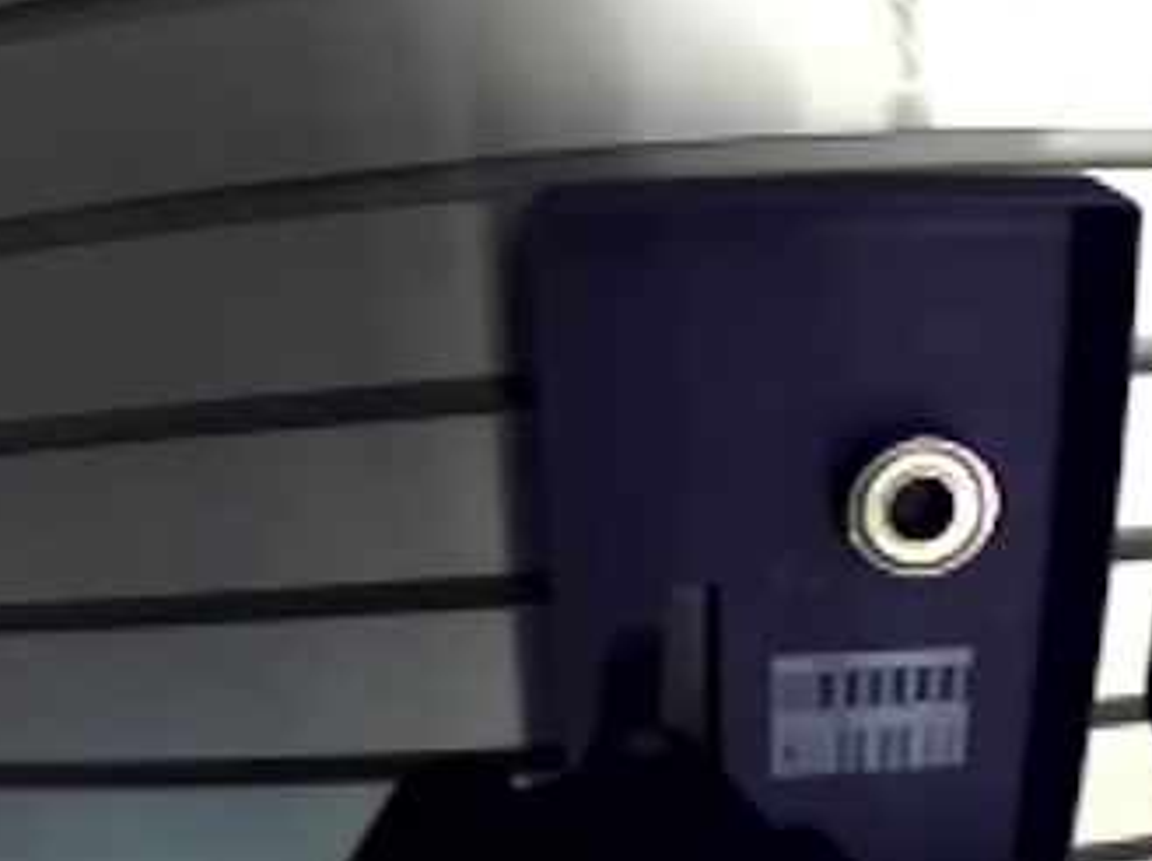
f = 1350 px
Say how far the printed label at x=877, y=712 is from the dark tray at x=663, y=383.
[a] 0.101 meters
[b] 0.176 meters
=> a
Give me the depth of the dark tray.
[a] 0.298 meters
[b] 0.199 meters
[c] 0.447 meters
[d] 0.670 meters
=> a
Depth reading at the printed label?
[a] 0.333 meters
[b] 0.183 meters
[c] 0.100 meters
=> a
